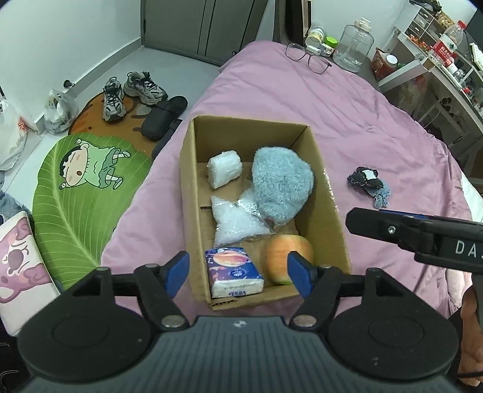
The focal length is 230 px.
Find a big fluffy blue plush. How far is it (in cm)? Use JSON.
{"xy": [280, 184], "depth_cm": 25.4}
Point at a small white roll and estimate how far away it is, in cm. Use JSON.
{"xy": [225, 168], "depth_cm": 27.9}
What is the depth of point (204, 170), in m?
0.312
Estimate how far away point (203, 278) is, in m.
0.180
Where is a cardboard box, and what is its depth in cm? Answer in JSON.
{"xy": [190, 193], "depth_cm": 22.1}
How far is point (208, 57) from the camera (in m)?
1.171
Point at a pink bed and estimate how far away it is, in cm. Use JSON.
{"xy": [362, 127], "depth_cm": 45.4}
